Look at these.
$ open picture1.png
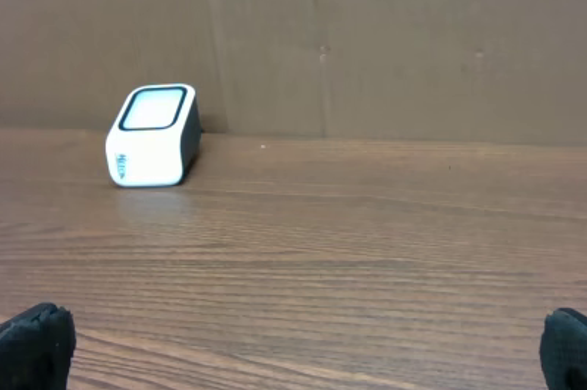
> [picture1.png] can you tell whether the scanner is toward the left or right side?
Left.
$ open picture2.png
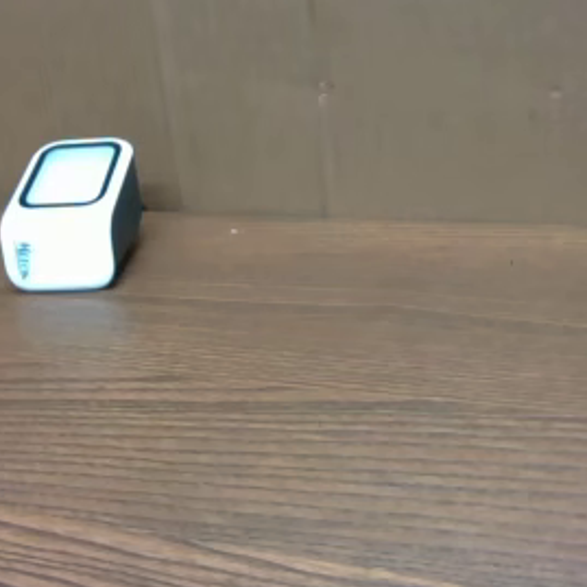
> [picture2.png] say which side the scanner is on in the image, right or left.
Left.
